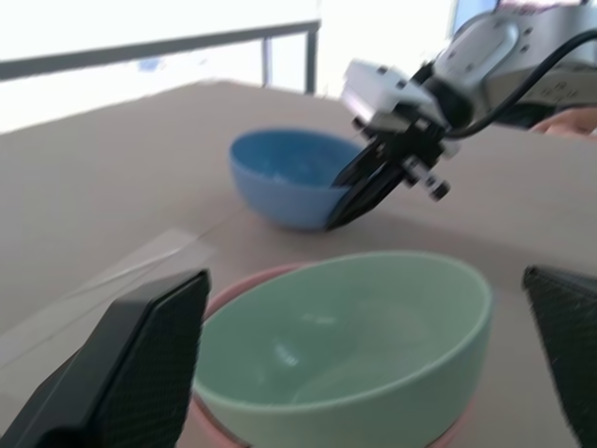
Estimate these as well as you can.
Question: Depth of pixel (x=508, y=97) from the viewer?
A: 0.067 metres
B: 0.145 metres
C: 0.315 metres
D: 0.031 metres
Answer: C

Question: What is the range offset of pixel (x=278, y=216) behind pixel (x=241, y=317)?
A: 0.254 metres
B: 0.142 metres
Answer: B

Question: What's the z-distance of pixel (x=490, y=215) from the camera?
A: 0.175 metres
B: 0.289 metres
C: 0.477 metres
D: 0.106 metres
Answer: C

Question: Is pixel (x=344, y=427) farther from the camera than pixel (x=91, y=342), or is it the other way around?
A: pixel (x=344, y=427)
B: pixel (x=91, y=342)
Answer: A

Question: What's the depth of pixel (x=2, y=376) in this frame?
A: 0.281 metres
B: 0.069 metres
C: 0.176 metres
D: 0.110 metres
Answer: A

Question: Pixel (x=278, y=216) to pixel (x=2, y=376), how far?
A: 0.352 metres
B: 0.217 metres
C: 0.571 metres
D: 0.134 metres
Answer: B

